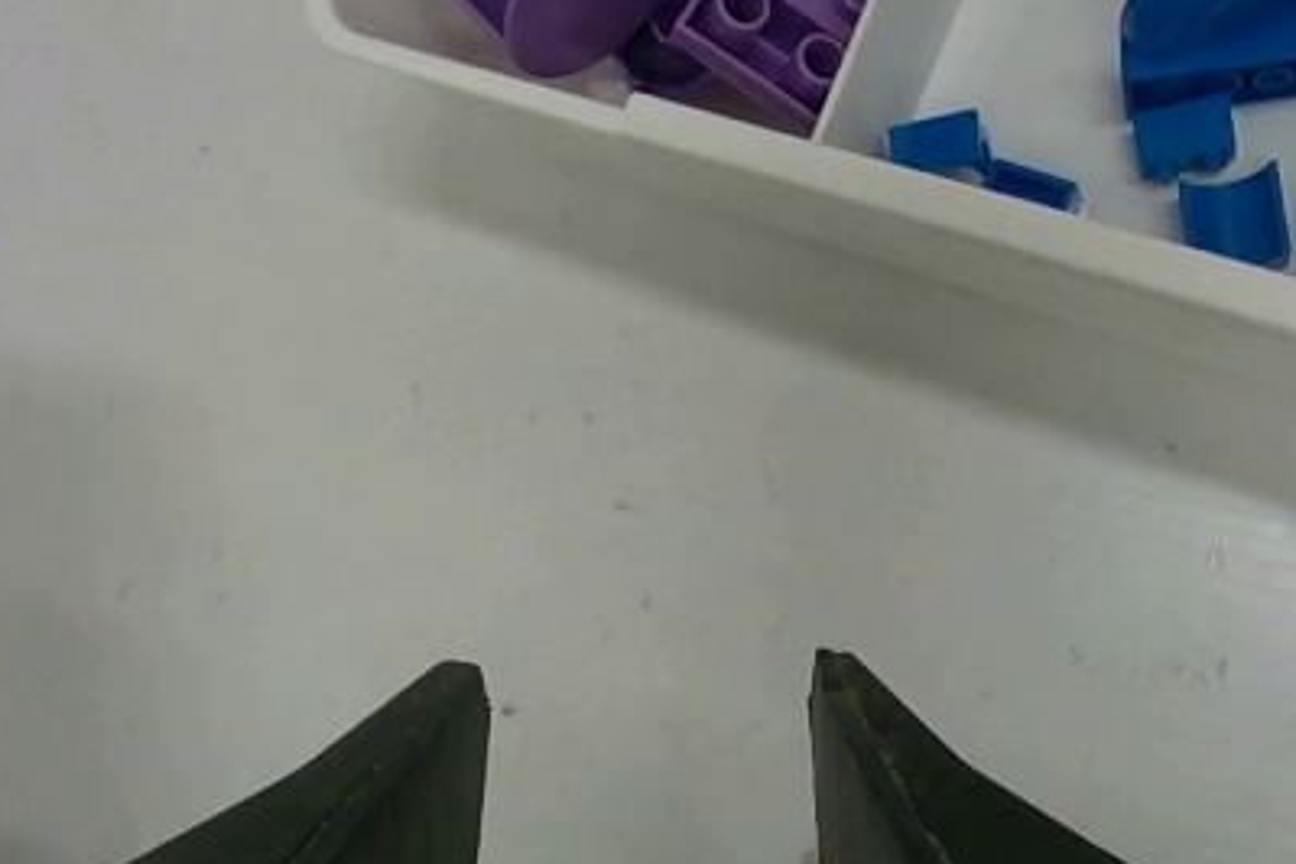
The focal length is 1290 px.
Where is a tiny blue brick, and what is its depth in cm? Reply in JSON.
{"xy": [950, 144], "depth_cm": 22.4}
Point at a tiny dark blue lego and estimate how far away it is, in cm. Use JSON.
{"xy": [1229, 219], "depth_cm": 21.4}
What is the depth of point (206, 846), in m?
0.091
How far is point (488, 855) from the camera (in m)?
0.264
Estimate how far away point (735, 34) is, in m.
0.211
